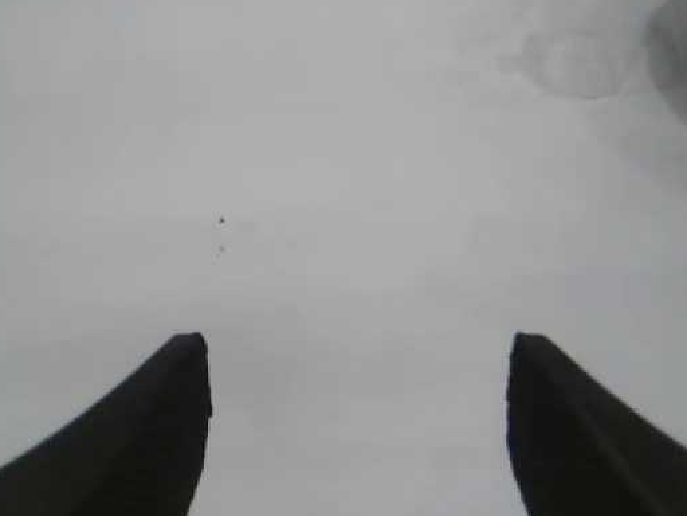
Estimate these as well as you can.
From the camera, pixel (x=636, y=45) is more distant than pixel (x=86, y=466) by 38 cm.
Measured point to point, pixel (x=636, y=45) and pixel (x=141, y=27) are 34 cm apart.
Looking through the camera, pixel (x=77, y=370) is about 36 cm away.
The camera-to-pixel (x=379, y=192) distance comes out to 41 cm.
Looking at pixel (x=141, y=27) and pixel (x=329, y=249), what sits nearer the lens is pixel (x=329, y=249).
